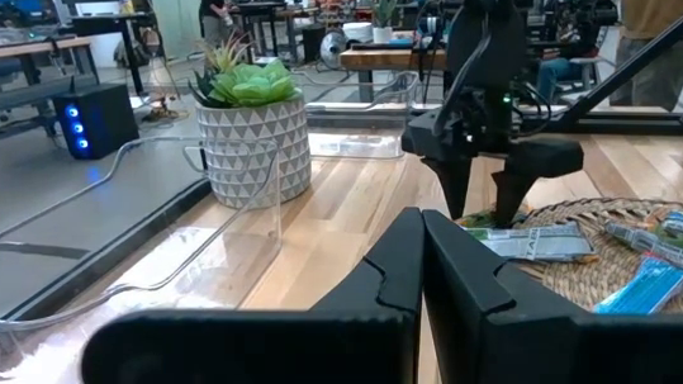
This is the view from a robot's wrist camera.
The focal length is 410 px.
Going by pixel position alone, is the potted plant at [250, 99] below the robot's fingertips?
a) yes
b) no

b) no

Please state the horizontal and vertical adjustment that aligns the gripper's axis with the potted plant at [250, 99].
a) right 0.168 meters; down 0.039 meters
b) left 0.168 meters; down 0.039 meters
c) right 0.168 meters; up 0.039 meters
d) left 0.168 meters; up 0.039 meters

b) left 0.168 meters; down 0.039 meters

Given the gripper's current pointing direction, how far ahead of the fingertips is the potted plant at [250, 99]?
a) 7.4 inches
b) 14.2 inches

b) 14.2 inches

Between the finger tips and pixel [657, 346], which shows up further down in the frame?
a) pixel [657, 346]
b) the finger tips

a) pixel [657, 346]

